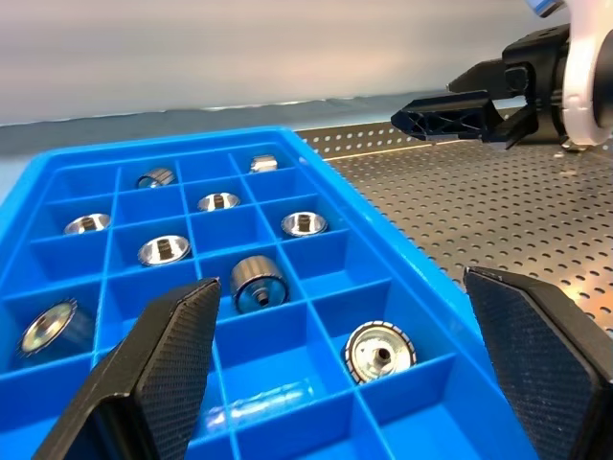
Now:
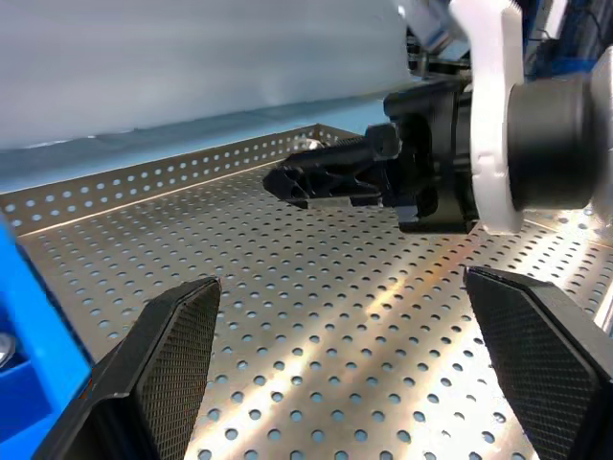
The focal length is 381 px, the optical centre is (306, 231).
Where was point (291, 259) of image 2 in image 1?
[508, 212]
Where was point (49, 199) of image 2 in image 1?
[314, 139]
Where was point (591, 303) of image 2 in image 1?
out of view
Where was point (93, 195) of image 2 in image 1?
[342, 141]
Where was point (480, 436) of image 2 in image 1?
out of view
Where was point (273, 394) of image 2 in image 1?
hidden
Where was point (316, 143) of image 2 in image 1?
hidden
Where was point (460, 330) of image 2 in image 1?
out of view
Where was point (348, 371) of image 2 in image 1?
hidden
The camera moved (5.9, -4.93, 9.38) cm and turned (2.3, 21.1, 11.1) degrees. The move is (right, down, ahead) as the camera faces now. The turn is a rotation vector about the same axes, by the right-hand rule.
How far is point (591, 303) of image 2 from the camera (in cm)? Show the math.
In image 1: out of view, so can't triangulate
Depth by eye ≈ 29.3 cm
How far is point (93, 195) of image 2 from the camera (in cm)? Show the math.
In image 1: (342, 141)
Lens distortion: small
Without the rotation = (342, 141) rotated by (-2.3, -21.1, -11.1) degrees = (183, 162)
Parallax in x = 183 − 93 = 90 px
Pixels from centre = 183 − 306 = -123 px
Depth = (focal length × move right − pixels from centre × move ahead) / parallax = (381 × 5.9 − (-123) × 9.38) / 90 = (2247.9 − (-1153.74)) / 90 = 3401.64 / 90 = 37.8 cm
